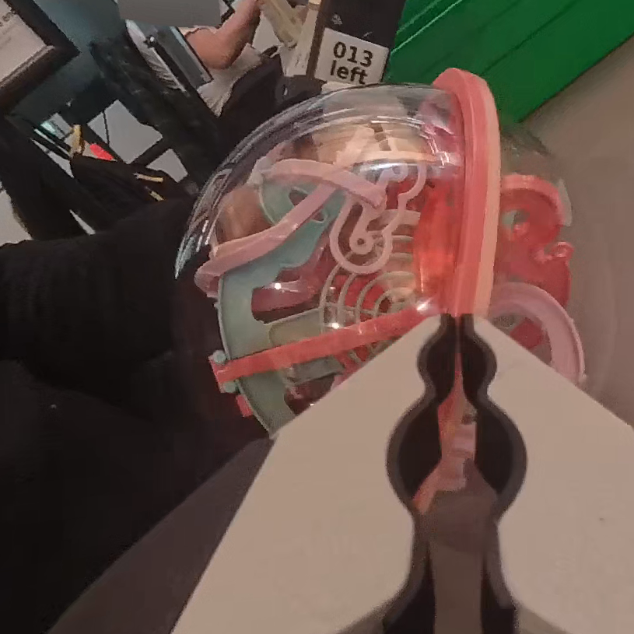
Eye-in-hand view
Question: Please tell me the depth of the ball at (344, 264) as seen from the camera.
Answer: 17.4 cm

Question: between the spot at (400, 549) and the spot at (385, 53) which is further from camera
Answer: the spot at (385, 53)

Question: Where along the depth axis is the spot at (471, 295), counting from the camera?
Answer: 14.7 cm

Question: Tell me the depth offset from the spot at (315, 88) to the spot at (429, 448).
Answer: -21.9 cm

